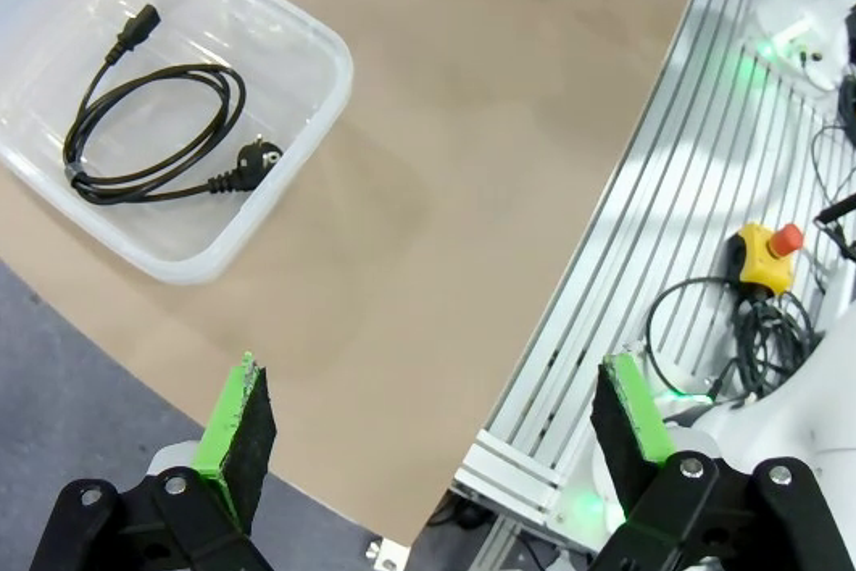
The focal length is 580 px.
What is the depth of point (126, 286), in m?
0.421
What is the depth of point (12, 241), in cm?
40.6
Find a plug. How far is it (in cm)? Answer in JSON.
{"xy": [258, 155], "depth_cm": 42.8}
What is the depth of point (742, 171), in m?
0.796
